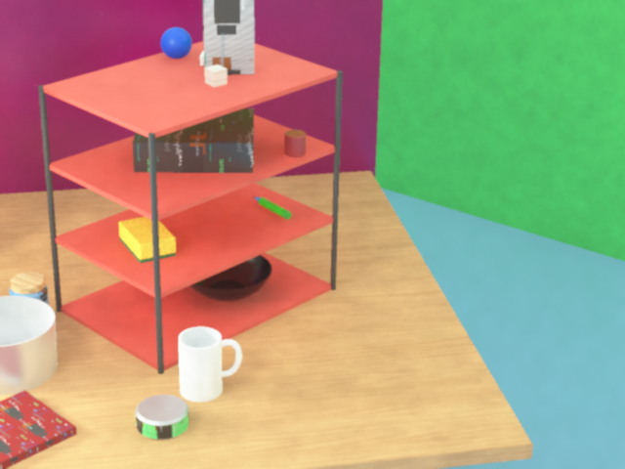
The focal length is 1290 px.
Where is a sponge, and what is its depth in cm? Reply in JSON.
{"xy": [142, 239], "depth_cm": 225.4}
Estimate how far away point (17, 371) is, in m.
2.138
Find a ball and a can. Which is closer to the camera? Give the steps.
Ball: pixel (176, 43), depth ≈ 231.4 cm
Can: pixel (162, 417), depth ≈ 204.0 cm
Comparison: 204.0 < 231.4
Answer: can
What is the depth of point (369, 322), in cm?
238.6
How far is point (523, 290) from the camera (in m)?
3.959
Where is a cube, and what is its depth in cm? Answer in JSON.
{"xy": [216, 75], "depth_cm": 221.5}
